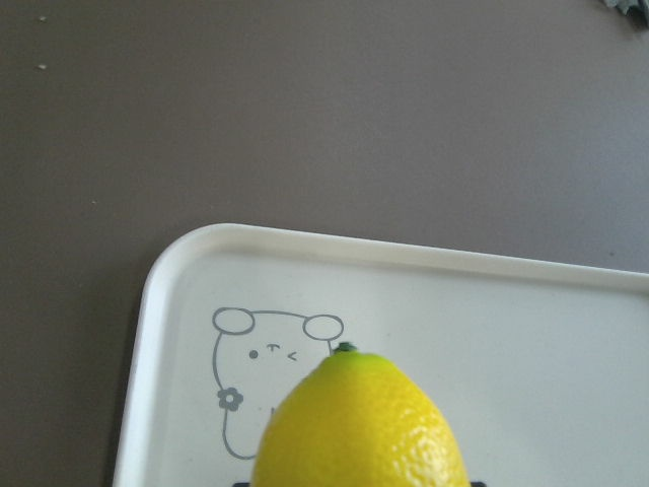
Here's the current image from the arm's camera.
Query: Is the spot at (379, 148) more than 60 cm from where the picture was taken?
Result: no
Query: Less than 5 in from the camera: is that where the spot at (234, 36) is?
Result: no
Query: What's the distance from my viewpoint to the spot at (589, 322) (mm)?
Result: roughly 259 mm
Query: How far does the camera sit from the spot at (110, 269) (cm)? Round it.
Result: roughly 20 cm
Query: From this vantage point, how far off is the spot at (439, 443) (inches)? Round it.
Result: roughly 5 in
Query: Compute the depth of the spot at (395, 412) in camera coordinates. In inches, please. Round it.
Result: roughly 5 in
